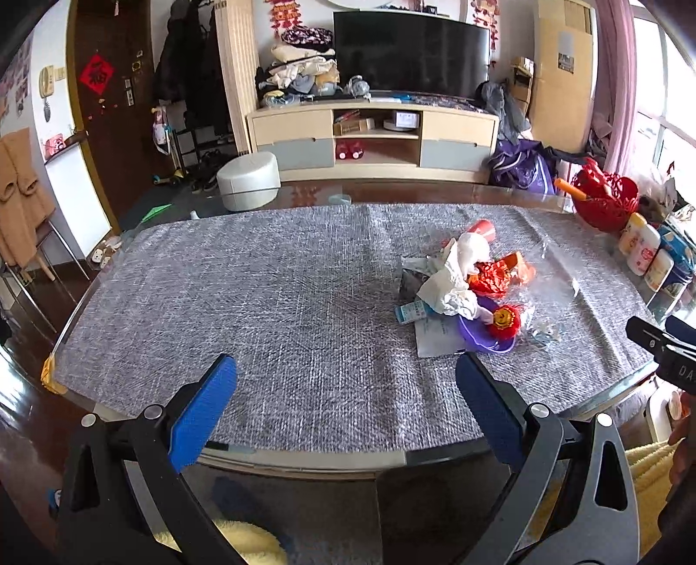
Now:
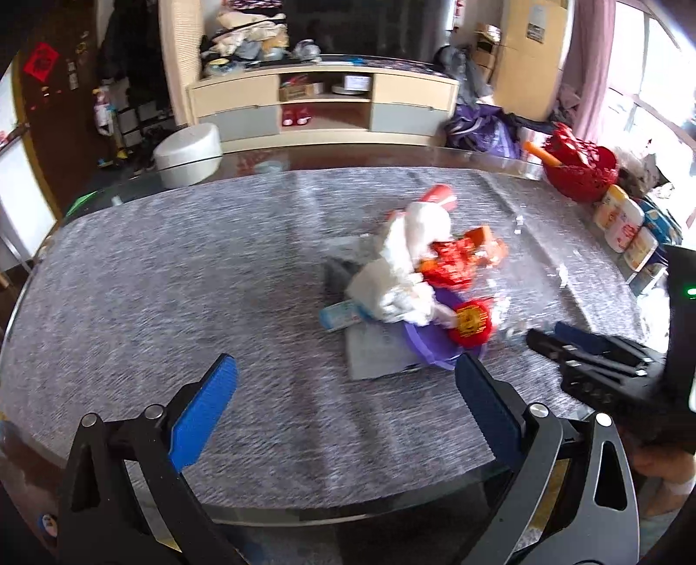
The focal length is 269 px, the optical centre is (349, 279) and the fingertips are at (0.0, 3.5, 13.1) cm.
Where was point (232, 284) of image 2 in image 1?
[324, 289]
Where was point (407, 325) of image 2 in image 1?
[461, 318]
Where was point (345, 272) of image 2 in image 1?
[416, 280]
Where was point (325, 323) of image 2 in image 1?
[400, 317]
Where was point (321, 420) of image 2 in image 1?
[395, 385]
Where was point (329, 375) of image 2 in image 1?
[402, 354]
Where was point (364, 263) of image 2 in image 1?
[429, 274]
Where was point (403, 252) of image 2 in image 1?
[457, 267]
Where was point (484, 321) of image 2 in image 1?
[513, 318]
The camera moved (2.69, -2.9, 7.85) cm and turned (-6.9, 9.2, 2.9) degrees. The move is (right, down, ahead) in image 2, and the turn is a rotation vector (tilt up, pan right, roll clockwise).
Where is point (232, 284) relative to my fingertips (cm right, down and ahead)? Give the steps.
Match in image 1: (324, 289)
Lens distortion: too large to triangulate
Depth by eye ≈ 23.4 cm
Right of the camera ≈ -10.8 cm
Down from the camera ≈ 0.5 cm
Offset = (right, down, depth) - fingertips = (-10.8, 0.5, 23.4) - (0.0, 3.5, 13.1) = (-10.8, -3.0, 10.3) cm
Between the fingers? no
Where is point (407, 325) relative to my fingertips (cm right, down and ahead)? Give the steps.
Match in image 1: (461, 318)
Lens distortion: small
Without the rotation = (461, 318) rotated by (6.9, -9.2, -2.9) degrees = (413, 280)
Shift in y = 280 - 325 = -45 px
Pixels from centre = 280 - 279 = 1 px
Depth = (focal length * move down - pixels from centre * move ahead) / shift = (269 * (-2.9) - 1 * 7.85) / (-45) = (-780.1 - 7.85) / (-45) = -787.95 / (-45) = 17.5 cm
Right of the camera ≈ 3.9 cm
Down from the camera ≈ 3.1 cm
Offset = (right, down, depth) - fingertips = (3.9, 3.1, 17.5) - (0.0, 3.5, 13.1) = (3.9, -0.4, 4.4) cm
Between the fingers? no
